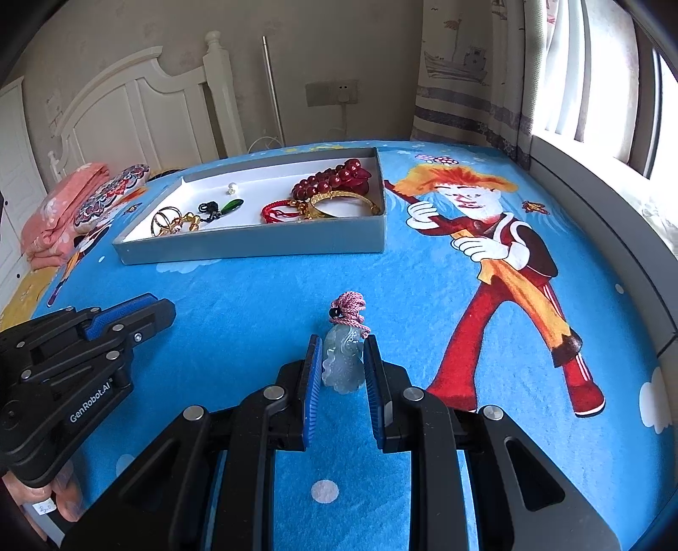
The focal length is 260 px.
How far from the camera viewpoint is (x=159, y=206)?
0.940 feet

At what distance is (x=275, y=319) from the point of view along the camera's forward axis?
165 millimetres

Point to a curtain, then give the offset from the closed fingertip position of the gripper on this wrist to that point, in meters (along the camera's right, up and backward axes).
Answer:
[466,84], offset (0.292, 0.491, -0.296)

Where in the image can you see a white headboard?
(139,115)

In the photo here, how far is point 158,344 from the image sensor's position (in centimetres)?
15.6

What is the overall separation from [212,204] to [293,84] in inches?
29.61

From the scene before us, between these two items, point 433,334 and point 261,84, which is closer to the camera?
point 433,334

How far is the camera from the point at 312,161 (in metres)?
0.310

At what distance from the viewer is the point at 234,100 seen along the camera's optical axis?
74.1 cm

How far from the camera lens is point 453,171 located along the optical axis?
30.6 centimetres

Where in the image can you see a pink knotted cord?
(349, 307)

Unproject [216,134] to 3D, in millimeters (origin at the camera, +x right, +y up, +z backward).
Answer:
(-488, 574, -831)

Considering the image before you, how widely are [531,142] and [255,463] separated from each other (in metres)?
0.473

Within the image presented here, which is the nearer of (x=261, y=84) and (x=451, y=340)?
(x=451, y=340)

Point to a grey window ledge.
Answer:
(615,237)

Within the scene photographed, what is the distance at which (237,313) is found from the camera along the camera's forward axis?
171 mm

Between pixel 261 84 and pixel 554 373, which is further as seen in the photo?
pixel 261 84

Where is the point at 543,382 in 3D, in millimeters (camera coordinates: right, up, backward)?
(119, -60, -110)

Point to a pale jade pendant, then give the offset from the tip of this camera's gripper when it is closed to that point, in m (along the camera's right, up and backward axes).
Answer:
(343, 365), offset (0.000, -0.004, 0.010)

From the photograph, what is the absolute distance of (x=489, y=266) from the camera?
0.179m

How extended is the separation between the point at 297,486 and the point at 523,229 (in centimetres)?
27.4

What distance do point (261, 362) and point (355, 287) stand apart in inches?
3.11
